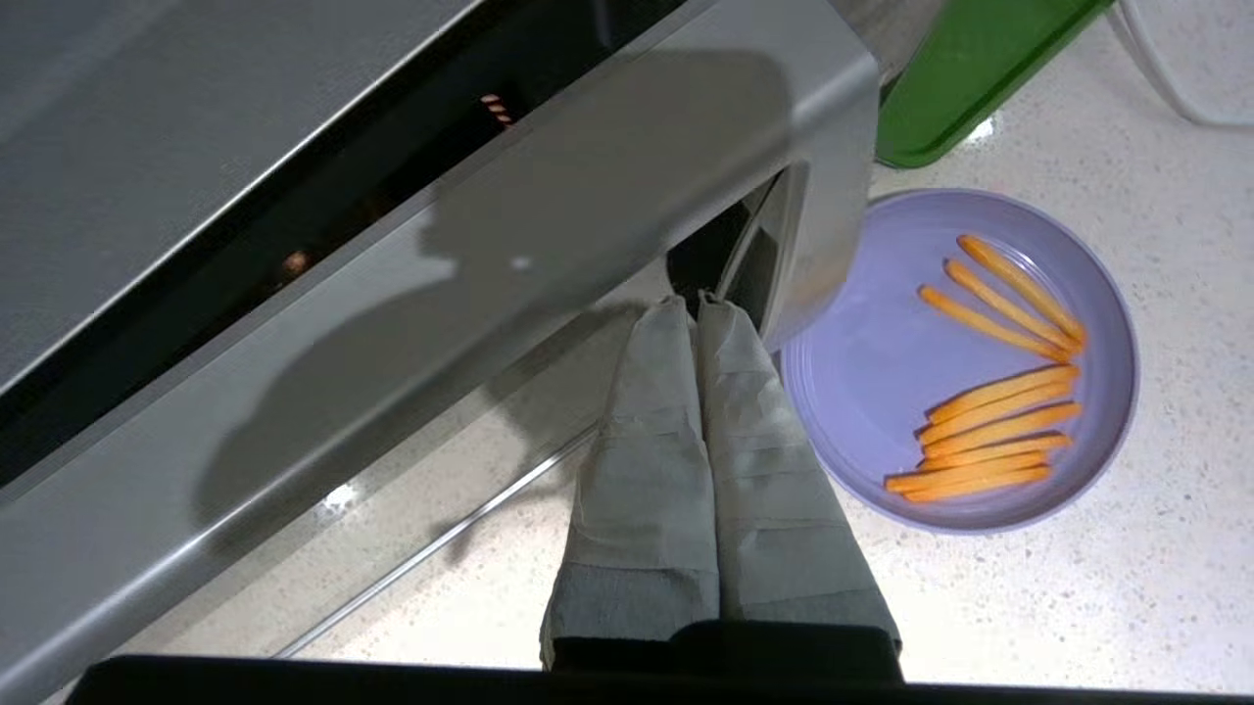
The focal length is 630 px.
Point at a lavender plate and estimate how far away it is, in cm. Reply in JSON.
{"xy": [886, 358], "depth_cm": 38.6}
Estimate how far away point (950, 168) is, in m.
0.401
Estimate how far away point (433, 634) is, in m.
0.376
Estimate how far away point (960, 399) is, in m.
0.378
